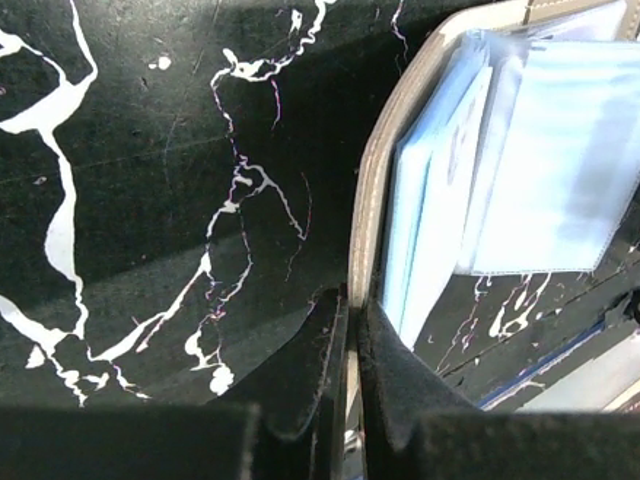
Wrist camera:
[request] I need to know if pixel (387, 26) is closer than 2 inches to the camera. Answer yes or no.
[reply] no
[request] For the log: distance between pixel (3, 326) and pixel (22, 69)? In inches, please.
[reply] The distance is about 2.5 inches.
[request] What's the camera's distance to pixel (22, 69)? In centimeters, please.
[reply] The depth is 10.6 centimeters.
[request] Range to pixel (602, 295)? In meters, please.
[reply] About 0.400 meters from the camera.
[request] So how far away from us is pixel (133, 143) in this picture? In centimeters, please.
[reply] Close to 12.7 centimeters.
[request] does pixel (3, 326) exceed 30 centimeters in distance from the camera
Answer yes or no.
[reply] no
